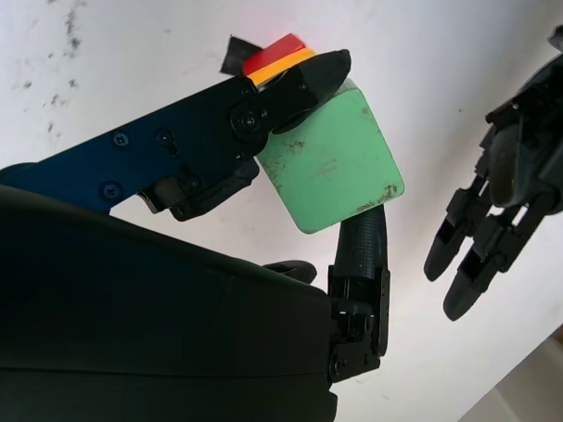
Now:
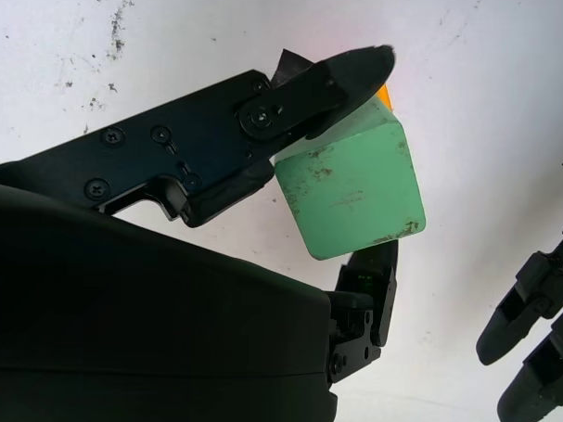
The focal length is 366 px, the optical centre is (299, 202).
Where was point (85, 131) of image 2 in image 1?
[49, 129]
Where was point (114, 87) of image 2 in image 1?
[75, 84]
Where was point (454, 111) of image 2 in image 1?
[376, 77]
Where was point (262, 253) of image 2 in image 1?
[230, 219]
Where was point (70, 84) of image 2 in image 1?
[28, 85]
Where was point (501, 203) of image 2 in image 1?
[421, 149]
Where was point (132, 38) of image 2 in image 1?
[87, 35]
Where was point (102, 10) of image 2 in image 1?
[54, 12]
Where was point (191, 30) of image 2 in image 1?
[144, 25]
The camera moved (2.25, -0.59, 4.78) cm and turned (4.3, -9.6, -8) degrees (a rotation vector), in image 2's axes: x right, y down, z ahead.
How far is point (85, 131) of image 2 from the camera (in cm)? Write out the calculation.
Same point in image 1: (49, 129)
Lens distortion: small
With the camera's turn undone = (49, 129) rotated by (-4.3, 9.6, 8) degrees = (142, 136)
Shift in x = 142 - 85 = 57 px
Pixels from centre = 142 - 299 = -157 px
Depth = (focal length · move right - pixels from centre · move ahead) / shift = (366 · 2.25 - (-157) · 4.78) / 57 = (823.5 - (-750.46)) / 57 = 1573.96 / 57 = 27.6 cm
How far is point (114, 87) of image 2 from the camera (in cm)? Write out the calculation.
Same point in image 1: (75, 84)
Lens distortion: small
With the camera's turn undone = (75, 84) rotated by (-4.3, 9.6, 8) degrees = (170, 99)
Shift in x = 170 - 114 = 56 px
Pixels from centre = 170 - 299 = -129 px
Depth = (focal length · move right - pixels from centre · move ahead) / shift = (366 · 2.25 - (-129) · 4.78) / 56 = (823.5 - (-616.62)) / 56 = 1440.12 / 56 = 25.7 cm
